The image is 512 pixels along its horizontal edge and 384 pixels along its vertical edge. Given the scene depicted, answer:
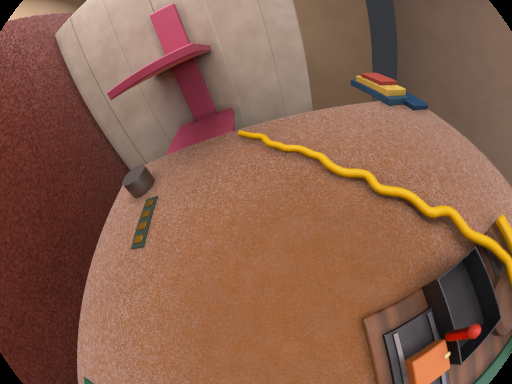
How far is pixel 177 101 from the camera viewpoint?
30.42 inches

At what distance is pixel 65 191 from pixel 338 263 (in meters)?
1.015

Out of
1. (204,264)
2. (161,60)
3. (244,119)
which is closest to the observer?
(204,264)

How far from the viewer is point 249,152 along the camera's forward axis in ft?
1.639

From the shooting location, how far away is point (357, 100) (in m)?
2.005

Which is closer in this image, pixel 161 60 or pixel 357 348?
pixel 357 348

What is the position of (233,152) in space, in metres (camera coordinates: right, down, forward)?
(-0.066, -0.115, 0.521)

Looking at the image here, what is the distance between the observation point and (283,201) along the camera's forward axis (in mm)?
354

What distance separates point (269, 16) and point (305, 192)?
0.789 meters

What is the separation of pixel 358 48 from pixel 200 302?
2.652 meters

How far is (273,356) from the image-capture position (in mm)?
175

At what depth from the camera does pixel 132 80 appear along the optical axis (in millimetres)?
354

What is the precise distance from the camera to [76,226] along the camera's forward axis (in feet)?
1.716

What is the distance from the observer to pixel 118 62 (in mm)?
543

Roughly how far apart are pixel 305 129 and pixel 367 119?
0.222 meters

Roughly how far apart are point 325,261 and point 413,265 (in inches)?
6.07

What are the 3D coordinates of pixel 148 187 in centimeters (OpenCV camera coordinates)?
(-34.2, -1.4, 51.0)

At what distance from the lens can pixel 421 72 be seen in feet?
4.070

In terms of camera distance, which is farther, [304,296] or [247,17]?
[247,17]

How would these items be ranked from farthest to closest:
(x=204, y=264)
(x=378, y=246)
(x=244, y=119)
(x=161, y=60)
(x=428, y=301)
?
(x=244, y=119)
(x=161, y=60)
(x=204, y=264)
(x=378, y=246)
(x=428, y=301)

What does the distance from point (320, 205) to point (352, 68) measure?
2.337 m

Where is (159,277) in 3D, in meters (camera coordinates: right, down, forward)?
(-0.192, 0.170, 0.299)

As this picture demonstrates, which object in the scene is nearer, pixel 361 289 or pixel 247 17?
pixel 361 289
